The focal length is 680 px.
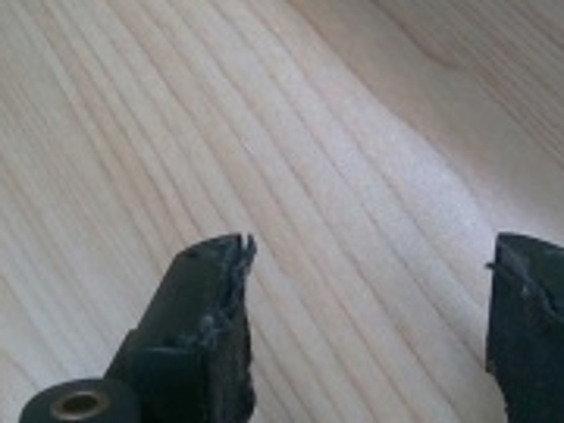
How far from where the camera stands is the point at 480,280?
0.137 m

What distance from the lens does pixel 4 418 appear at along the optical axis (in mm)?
163

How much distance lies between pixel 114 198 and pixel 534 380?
0.118m

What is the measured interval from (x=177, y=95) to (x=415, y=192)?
68 mm

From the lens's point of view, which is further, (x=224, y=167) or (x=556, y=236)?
(x=224, y=167)

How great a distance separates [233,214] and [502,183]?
61 millimetres

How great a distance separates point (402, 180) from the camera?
150 millimetres

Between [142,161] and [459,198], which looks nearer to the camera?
[459,198]

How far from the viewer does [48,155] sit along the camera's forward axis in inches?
7.30

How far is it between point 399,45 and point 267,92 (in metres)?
0.033

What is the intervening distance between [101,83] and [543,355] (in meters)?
0.142

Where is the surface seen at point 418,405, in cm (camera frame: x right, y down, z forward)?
(2.7, 3.9, 13.3)

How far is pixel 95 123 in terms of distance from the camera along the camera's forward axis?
0.602 ft

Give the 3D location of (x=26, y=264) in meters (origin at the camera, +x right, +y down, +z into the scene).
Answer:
(-0.065, 0.014, 0.176)

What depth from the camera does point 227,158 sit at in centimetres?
16.6

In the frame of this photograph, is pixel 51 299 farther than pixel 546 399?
Yes

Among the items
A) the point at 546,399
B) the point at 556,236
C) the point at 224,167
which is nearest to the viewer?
the point at 546,399

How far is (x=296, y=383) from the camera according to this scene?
0.142 m

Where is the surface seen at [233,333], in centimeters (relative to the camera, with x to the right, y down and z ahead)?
(-0.6, 1.5, 8.6)

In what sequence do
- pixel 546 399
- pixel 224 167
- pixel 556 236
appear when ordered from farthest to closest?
pixel 224 167, pixel 556 236, pixel 546 399

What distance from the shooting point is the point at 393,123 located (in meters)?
0.155

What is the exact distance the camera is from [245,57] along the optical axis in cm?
17.4

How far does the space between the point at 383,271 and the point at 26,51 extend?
12.4 centimetres
